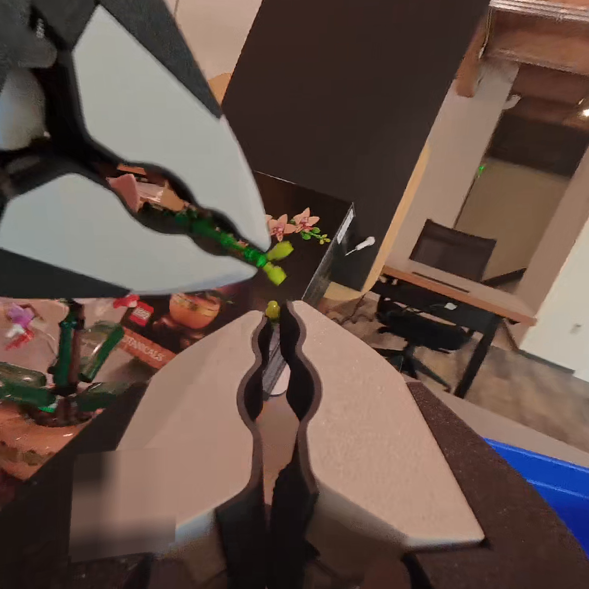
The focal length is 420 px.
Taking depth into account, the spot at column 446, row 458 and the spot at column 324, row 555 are 28 mm apart.
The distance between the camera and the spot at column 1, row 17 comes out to 94 mm.
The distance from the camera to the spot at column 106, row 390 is 279 mm.
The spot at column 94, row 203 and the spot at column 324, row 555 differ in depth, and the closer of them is the spot at column 324, row 555.
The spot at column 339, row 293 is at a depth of 539 mm.
